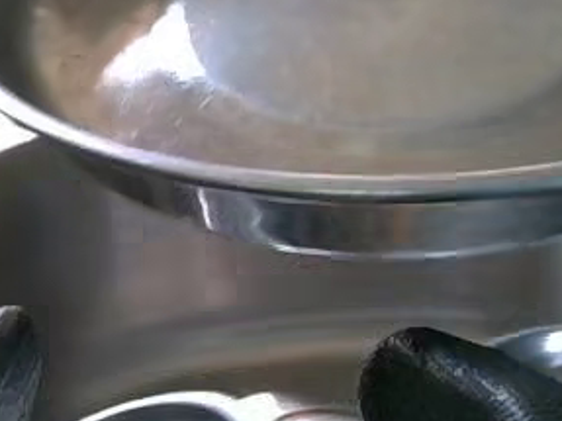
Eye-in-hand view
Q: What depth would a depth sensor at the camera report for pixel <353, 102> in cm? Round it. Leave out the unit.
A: 16
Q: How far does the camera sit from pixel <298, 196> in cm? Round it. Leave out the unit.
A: 10
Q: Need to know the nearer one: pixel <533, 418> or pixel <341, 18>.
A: pixel <533, 418>
